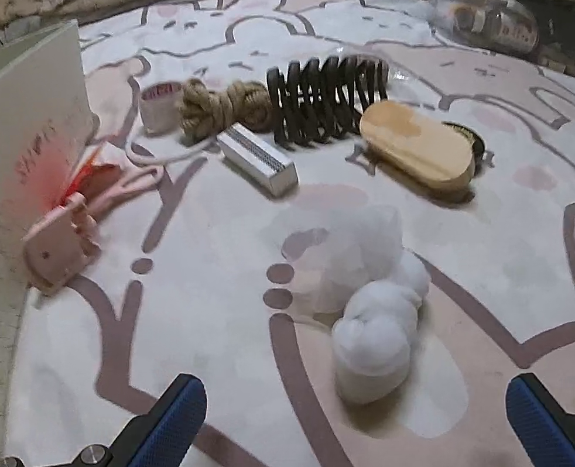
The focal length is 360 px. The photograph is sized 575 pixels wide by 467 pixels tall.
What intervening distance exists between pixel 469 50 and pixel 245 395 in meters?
0.583

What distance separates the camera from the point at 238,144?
235mm

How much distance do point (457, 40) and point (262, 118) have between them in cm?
44.1

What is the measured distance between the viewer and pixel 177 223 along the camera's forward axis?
21.1 centimetres

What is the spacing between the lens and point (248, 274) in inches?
7.12

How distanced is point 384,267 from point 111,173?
0.703 feet

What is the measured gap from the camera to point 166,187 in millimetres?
236

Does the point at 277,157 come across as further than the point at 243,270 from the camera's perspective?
Yes

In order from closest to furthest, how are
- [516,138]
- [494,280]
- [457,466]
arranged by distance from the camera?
[457,466]
[494,280]
[516,138]

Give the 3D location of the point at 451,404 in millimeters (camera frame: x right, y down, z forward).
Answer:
(66, 71, 125)

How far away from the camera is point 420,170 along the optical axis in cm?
21.3

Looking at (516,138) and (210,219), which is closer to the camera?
(210,219)

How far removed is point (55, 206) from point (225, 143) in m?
0.138

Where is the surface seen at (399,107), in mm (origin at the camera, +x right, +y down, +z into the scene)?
(74, -90, 232)

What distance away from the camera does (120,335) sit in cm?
16.0

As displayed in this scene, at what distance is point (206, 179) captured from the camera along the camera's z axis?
238mm

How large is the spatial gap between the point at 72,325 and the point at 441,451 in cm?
18.8

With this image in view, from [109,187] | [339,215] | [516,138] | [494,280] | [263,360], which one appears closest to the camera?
[263,360]

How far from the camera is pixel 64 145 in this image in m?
0.246

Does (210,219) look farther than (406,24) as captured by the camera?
No

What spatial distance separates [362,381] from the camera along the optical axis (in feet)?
0.370

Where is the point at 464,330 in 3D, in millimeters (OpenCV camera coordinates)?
(83, 45, 151)

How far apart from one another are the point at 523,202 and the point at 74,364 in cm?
29.5
